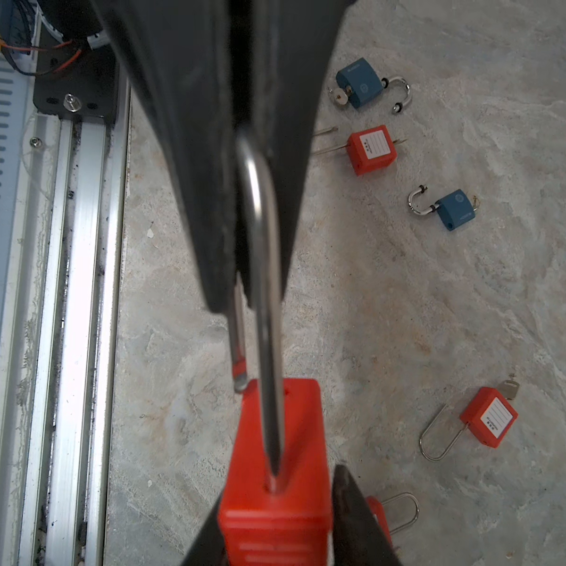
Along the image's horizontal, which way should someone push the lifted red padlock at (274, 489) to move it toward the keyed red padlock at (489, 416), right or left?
Right
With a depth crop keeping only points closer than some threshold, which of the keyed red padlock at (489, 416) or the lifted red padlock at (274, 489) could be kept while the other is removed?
The lifted red padlock
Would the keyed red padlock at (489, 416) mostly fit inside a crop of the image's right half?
Yes
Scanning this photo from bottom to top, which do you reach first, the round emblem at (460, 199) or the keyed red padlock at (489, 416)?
The keyed red padlock
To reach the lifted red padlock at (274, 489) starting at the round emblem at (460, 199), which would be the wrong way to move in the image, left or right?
Right
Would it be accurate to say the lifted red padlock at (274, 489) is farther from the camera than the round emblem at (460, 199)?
No
